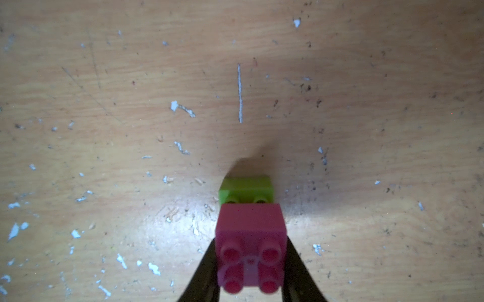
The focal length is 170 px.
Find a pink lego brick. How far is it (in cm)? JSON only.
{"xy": [251, 233], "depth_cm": 6.7}
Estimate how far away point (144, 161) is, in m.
0.114
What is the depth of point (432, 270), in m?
0.123
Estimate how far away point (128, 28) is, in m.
0.101
